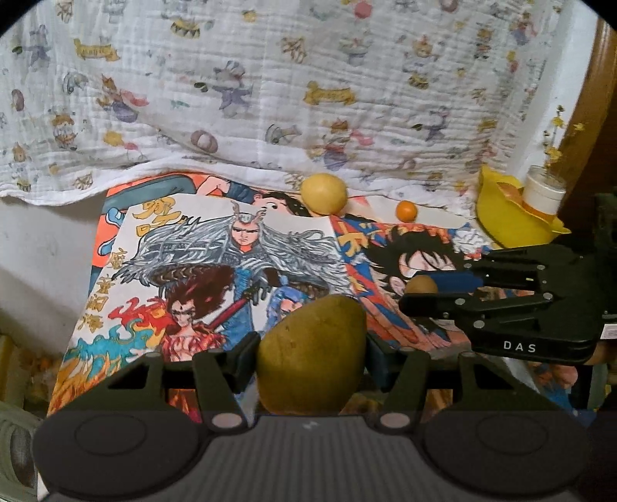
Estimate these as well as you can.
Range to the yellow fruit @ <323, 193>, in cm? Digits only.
35.6
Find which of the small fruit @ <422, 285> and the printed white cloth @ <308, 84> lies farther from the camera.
printed white cloth
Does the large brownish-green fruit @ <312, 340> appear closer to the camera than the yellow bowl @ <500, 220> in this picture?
Yes.
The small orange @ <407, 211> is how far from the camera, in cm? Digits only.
41.0
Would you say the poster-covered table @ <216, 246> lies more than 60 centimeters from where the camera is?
No.
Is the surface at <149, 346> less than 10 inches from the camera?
Yes.
